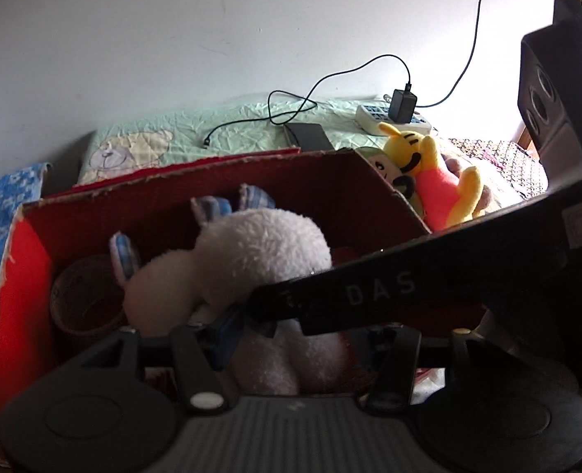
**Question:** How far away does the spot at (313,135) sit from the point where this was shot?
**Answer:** About 21 in.

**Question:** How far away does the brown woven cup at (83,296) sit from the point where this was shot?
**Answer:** About 9 in.

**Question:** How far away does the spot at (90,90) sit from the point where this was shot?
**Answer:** About 18 in.

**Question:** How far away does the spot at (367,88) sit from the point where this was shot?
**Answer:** About 28 in.

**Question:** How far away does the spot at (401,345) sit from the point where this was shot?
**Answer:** About 3 in.

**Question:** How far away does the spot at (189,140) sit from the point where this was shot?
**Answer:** About 19 in.

